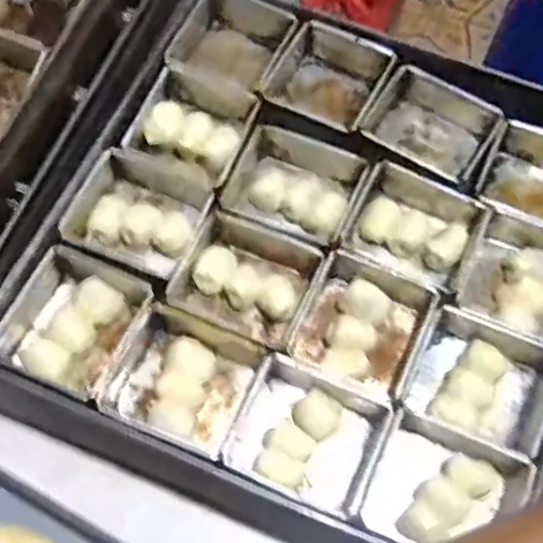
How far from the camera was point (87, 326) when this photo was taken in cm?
53.8

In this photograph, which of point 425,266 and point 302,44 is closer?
point 425,266

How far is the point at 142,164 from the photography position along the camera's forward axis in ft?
1.981

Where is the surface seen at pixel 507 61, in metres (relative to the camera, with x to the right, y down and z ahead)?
(0.467, -0.403, 1.371)

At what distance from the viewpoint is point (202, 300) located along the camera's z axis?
56.7cm

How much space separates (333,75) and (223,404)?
0.372 metres

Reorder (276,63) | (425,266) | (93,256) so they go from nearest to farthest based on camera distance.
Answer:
(93,256), (425,266), (276,63)

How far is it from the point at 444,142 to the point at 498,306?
18.9cm

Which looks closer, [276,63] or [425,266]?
[425,266]

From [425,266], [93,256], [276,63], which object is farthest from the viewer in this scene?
[276,63]

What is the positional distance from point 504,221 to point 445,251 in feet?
0.205

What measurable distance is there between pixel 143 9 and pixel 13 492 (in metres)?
0.471

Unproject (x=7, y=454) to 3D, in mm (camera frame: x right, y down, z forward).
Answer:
(-253, 176, 585)

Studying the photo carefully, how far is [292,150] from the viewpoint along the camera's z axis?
63.4 cm

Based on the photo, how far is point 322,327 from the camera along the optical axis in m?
0.565

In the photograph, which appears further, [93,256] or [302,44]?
[302,44]

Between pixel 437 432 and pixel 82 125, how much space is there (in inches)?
16.48

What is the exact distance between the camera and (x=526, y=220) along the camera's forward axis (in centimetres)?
57.7

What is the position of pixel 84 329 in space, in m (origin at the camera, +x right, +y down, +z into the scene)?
(-0.159, 0.051, 0.537)

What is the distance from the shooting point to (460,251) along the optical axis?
0.586m

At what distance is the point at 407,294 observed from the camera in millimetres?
557

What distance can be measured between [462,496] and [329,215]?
264mm

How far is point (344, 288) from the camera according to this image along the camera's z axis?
0.571 m
